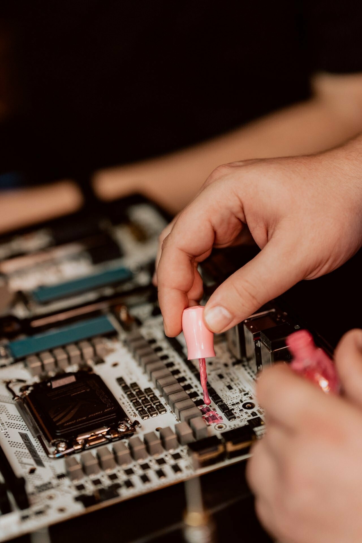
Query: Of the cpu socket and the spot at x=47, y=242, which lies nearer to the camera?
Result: cpu socket
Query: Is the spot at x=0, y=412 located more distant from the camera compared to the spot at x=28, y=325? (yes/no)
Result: no
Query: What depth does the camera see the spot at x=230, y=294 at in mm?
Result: 441
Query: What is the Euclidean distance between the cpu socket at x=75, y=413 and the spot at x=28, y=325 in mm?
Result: 103
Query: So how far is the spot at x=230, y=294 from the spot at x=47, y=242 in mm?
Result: 224
